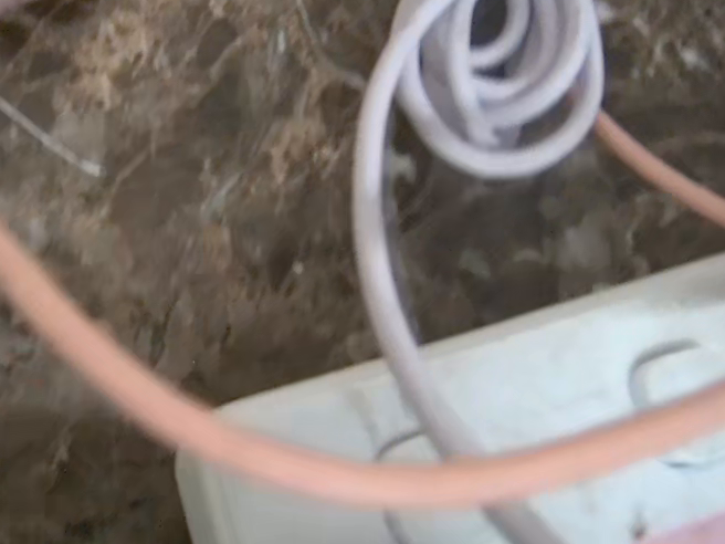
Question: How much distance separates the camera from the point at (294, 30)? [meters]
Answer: 0.158m.

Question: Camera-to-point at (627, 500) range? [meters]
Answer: 0.120m.

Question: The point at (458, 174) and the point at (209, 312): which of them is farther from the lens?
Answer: The point at (458, 174).

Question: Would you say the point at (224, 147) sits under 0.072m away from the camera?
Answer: No.

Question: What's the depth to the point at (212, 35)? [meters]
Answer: 0.151m.

